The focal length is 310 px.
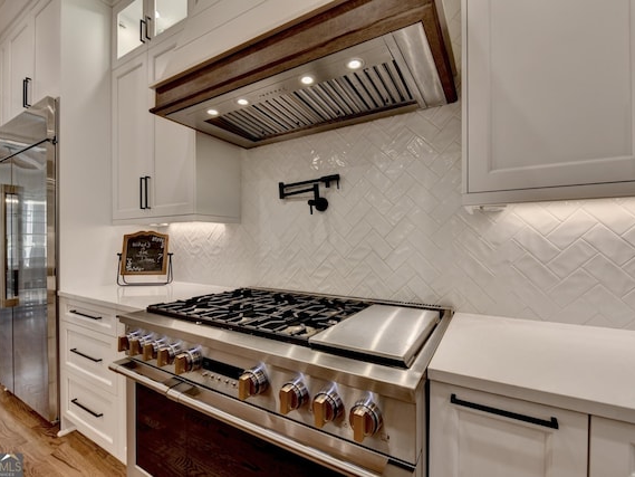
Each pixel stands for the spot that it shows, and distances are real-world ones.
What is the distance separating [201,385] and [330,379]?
56 cm

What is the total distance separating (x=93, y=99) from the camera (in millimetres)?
2178

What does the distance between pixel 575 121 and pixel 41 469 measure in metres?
2.87

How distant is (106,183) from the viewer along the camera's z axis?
226cm

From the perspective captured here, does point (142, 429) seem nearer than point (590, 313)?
No

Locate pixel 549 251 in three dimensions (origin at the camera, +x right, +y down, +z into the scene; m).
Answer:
(0.85, 0.05, 1.17)

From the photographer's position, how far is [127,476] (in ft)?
4.61

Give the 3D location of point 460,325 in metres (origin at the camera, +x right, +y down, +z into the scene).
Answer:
(0.52, 0.32, 1.15)

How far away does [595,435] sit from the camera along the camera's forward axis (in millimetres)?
657

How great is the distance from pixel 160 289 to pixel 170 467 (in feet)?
3.52

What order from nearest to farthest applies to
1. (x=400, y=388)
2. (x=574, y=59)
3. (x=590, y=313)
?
1. (x=400, y=388)
2. (x=574, y=59)
3. (x=590, y=313)

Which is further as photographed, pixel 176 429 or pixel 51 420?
pixel 51 420

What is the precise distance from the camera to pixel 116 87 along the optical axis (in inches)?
86.9

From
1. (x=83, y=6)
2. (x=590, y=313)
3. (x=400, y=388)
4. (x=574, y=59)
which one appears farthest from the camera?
(x=83, y=6)

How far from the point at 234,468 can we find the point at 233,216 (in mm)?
1286

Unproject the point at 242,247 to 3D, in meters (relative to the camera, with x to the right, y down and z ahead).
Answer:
(-0.47, 0.06, 1.97)

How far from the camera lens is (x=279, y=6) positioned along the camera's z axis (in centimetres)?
109

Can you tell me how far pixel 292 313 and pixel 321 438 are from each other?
50 centimetres

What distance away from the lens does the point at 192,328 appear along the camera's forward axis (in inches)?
45.1

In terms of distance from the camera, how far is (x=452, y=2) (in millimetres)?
1289

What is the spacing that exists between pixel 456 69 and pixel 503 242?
71 centimetres

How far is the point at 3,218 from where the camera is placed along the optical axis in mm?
2447
